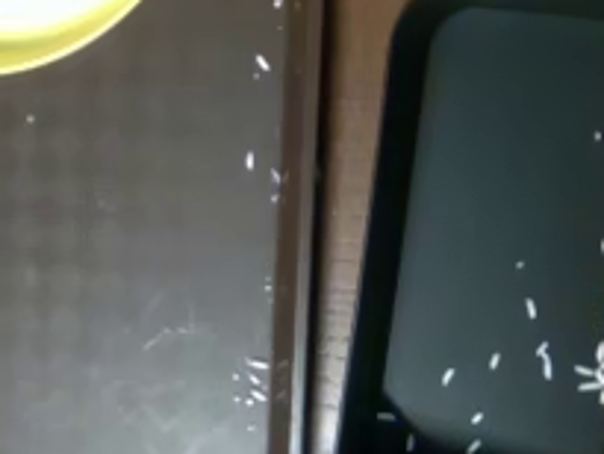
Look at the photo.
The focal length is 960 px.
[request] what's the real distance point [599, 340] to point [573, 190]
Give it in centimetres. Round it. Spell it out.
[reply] five centimetres
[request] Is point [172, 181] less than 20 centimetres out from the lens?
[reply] no
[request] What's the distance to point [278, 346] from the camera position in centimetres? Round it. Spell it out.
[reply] thirty-six centimetres
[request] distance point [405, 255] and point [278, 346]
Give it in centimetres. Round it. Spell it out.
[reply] six centimetres
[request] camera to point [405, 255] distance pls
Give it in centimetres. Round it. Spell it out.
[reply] thirty-four centimetres
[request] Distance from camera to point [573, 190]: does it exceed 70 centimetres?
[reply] no
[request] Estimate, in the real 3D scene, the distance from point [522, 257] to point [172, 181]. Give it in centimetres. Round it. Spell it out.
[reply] thirteen centimetres
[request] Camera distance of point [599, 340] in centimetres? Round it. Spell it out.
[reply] thirty-four centimetres
